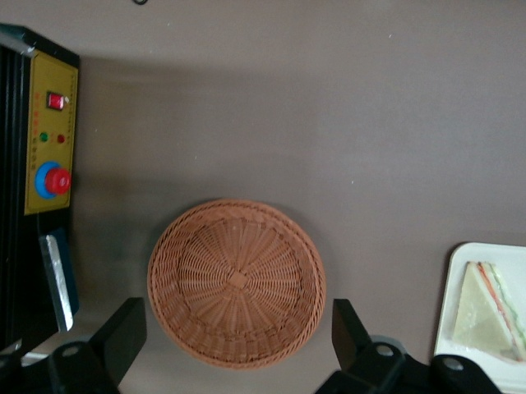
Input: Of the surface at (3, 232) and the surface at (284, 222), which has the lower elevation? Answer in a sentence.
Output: It's the surface at (284, 222).
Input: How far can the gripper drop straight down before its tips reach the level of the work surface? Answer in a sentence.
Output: The tips are 38.4 cm up.
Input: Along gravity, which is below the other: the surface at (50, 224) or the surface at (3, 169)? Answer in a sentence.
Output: It's the surface at (50, 224).
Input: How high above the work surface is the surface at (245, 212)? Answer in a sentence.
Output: It's 3.0 cm up.
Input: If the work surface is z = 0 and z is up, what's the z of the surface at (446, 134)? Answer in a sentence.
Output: Its height is 0.0 cm.
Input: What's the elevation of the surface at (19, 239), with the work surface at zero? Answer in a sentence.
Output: It's 12.9 cm up.
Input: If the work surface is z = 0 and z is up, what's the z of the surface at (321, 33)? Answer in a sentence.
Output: It's 0.0 cm up.
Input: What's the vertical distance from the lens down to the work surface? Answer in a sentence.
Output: The camera is at 53.7 cm.
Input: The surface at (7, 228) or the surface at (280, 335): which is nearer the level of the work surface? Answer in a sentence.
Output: The surface at (280, 335) is lower.
